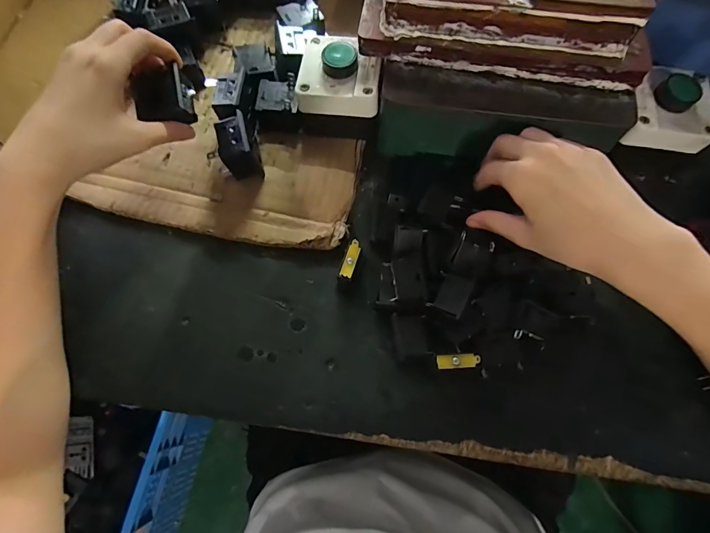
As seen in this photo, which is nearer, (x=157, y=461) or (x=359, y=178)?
(x=359, y=178)

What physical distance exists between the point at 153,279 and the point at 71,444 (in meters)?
0.632

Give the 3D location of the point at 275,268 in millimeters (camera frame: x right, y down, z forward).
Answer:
(-65, 1, 322)

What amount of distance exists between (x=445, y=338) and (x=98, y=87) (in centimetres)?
28.7

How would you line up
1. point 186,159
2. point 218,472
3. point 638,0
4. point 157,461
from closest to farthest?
point 638,0 → point 186,159 → point 157,461 → point 218,472

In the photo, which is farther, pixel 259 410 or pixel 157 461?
pixel 157 461

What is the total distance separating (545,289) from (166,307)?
0.984 ft

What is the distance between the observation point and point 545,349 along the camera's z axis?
0.294m

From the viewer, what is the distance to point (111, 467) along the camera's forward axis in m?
0.739

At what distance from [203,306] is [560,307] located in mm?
280

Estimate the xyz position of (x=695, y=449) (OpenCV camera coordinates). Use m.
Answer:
(0.236, 0.127, 0.270)

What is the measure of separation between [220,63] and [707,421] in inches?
20.01

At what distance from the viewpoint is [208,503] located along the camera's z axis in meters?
0.909

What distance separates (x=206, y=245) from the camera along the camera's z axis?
1.070ft

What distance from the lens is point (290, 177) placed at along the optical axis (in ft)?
1.135

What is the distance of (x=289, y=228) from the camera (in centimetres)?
32.9

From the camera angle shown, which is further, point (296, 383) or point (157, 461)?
point (157, 461)

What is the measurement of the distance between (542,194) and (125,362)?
312 mm

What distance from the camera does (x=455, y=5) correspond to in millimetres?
269

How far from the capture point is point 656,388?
283mm

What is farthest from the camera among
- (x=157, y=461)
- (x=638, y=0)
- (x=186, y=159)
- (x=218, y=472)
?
(x=218, y=472)

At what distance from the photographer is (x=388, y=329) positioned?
29.7 cm

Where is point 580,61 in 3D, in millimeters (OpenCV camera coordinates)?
(166, -151, 287)
